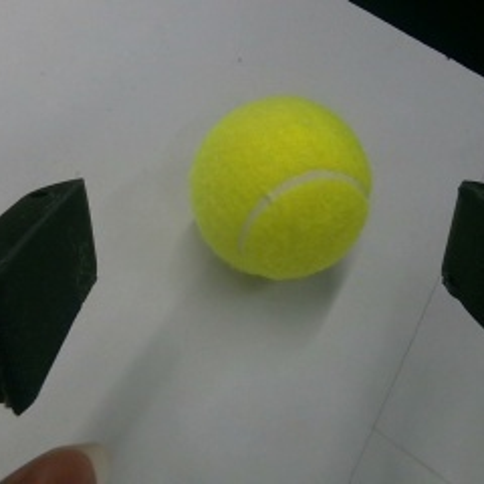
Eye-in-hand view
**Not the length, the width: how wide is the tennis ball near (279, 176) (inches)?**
2.4 inches

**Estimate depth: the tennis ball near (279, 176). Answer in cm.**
13.4 centimeters

